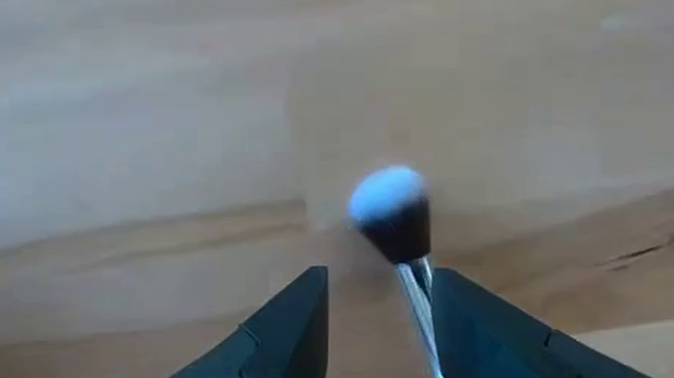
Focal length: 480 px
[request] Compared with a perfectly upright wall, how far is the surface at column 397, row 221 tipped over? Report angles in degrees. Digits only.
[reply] 86
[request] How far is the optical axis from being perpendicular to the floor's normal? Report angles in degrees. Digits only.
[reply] 82
